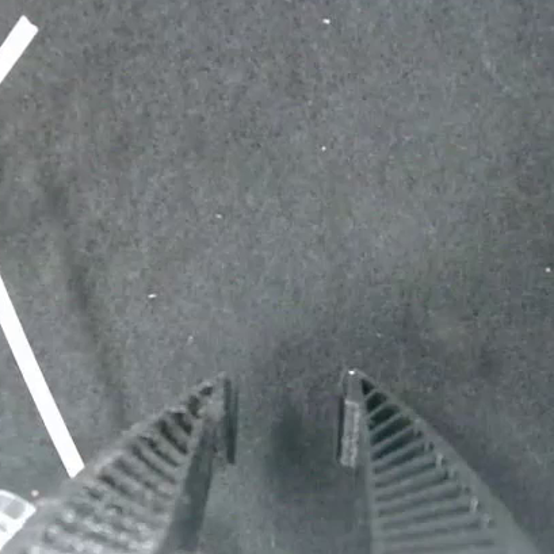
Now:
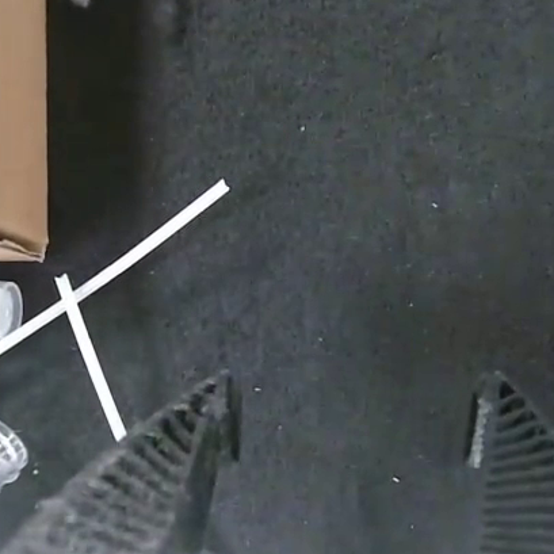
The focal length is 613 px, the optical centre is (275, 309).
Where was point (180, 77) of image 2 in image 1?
out of view
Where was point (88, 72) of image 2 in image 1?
out of view
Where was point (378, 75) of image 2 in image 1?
out of view
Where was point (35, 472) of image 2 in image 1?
out of view
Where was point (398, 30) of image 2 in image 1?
out of view
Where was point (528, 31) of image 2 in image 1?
out of view
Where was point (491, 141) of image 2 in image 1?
out of view
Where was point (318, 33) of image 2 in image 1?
out of view
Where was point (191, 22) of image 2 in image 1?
out of view
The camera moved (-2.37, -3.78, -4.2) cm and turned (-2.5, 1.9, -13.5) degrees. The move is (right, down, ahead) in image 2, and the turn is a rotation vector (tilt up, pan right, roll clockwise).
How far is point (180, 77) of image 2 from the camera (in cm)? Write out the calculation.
In image 1: out of view, so can't triangulate
Estimated depth ≈ 18.1 cm
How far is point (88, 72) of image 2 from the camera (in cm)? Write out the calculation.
In image 1: out of view, so can't triangulate
Estimated depth ≈ 18.2 cm
